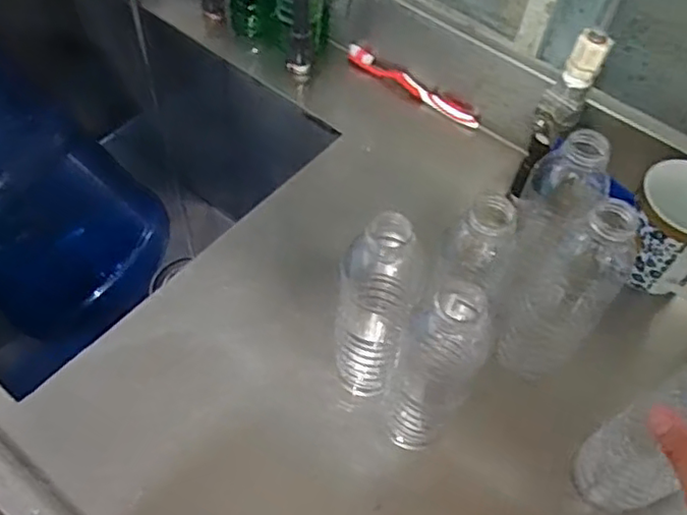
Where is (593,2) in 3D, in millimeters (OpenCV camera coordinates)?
(266, -270, 670)

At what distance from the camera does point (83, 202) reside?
0.830 meters

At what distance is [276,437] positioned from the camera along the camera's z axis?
1.763 ft

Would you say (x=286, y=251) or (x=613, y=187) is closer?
(x=613, y=187)

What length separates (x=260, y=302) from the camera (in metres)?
0.594

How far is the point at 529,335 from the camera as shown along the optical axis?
50.1cm

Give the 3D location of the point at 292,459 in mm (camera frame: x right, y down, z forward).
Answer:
(-42, 168, 526)

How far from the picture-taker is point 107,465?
1.641ft

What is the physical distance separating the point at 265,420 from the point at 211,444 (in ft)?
0.161

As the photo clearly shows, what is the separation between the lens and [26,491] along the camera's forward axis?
1.581 feet

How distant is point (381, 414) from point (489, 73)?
0.388 metres

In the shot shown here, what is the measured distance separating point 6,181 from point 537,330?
587 millimetres

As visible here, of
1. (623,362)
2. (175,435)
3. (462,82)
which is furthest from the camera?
(462,82)

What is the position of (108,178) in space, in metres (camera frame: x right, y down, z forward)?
(-0.292, -0.098, 0.784)

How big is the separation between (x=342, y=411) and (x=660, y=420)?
0.268 meters

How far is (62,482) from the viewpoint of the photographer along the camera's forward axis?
487 mm

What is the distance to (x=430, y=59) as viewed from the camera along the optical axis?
74.1 cm

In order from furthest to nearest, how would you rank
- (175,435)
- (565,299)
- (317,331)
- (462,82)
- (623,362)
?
(462,82) > (623,362) > (317,331) > (175,435) > (565,299)

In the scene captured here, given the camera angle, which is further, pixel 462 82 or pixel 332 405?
pixel 462 82

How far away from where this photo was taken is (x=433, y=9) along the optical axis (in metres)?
0.705

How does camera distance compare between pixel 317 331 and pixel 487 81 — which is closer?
pixel 317 331

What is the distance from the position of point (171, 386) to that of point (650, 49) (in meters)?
0.583

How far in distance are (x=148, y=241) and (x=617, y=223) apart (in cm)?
61.4
